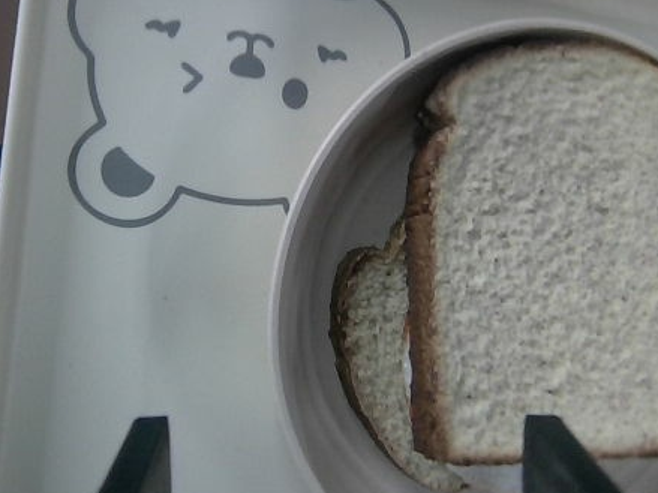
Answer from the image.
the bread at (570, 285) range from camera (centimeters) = 22.0
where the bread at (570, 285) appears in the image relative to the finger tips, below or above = above
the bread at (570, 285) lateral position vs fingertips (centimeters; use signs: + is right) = 7.6
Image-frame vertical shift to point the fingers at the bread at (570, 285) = up
